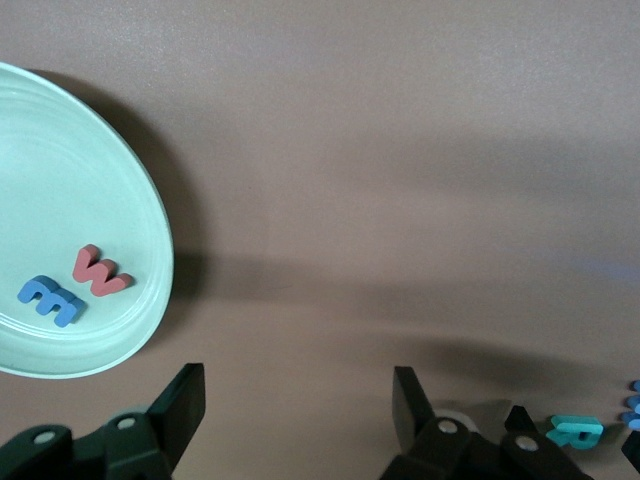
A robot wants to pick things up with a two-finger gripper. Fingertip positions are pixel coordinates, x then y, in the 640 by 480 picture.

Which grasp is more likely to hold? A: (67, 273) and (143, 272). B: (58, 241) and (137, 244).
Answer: A

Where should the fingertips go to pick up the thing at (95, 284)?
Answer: [[74, 240], [128, 297]]

